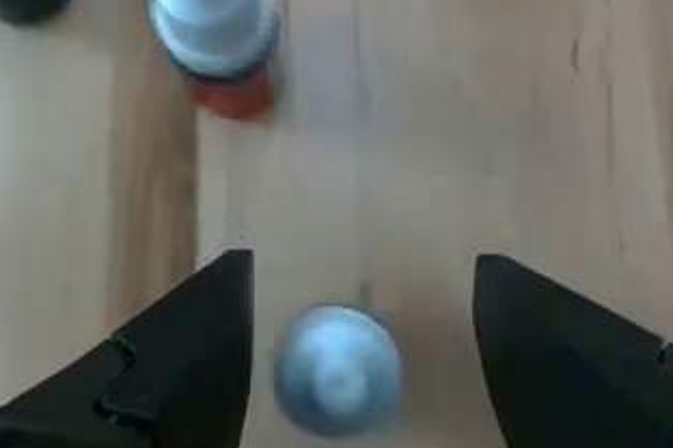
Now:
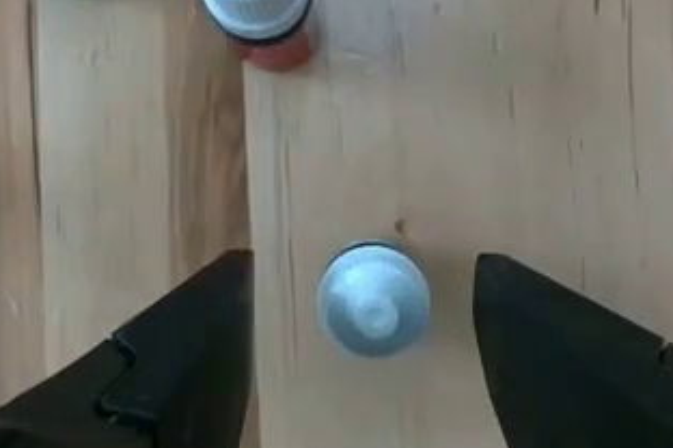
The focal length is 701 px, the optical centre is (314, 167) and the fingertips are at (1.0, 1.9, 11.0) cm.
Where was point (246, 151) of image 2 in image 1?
[198, 206]
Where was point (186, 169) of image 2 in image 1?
[129, 223]
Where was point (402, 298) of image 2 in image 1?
[369, 365]
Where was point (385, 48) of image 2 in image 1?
[352, 99]
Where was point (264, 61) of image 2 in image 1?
[221, 105]
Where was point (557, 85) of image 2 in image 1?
[532, 142]
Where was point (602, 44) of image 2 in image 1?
[580, 102]
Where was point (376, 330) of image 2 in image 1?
[339, 403]
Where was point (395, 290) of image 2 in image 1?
[362, 356]
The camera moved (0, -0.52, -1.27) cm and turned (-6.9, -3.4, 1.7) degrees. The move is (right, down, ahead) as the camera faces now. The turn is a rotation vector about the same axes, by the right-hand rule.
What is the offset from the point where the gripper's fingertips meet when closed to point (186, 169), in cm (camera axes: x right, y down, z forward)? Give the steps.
In image 1: (129, 223)
Lens distortion: small
Corrected for the turn = (129, 223) rotated by (6.9, 3.4, -1.7) degrees = (174, 143)
Parallax in y = 143 - 169 = -26 px
Pixels from centre = 143 - 167 = -24 px
Depth = (focal length × move down - pixels from centre × move ahead) / parallax = (701 × (-0.52) - (-24) × (-1.27)) / (-26) = (-364.52 - 30.48) / (-26) = -395 / (-26) = 15.2 cm
Right of the camera = (x - centre x) × depth / focal length = (186 - 314) × 15.2 / 701 = -2.8 cm
Down from the camera = (y - centre y) × depth / focal length = (169 - 167) × 15.2 / 701 = 0.0 cm
From the fingertips = (right, down, depth) - fingertips = (-2.8, 0.0, 15.2) - (1.0, 1.9, 11.0) = (-3.8, -1.9, 4.2) cm
Between the fingers? no
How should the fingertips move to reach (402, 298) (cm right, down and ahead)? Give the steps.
In image 1: (369, 365)
Lens distortion: small
Corrected for the turn = (369, 365) rotated by (6.9, 3.4, -1.7) degrees = (414, 275)
Parallax in y = 275 - 298 = -23 px
Pixels from centre = 275 - 167 = 108 px
Depth = (focal length × move down - pixels from centre × move ahead) / parallax = (701 × (-0.52) - 108 × (-1.27)) / (-23) = (-364.52 - (-137.16)) / (-23) = -227.36 / (-23) = 9.9 cm
Right of the camera = (x - centre x) × depth / focal length = (402 - 314) × 9.9 / 701 = 1.2 cm
Down from the camera = (y - centre y) × depth / focal length = (298 - 167) × 9.9 / 701 = 1.9 cm
From the fingertips = (right, down, depth) - fingertips = (1.2, 1.9, 9.9) - (1.0, 1.9, 11.0) = (0.2, 0.0, -1.1) cm
Between the fingers? yes
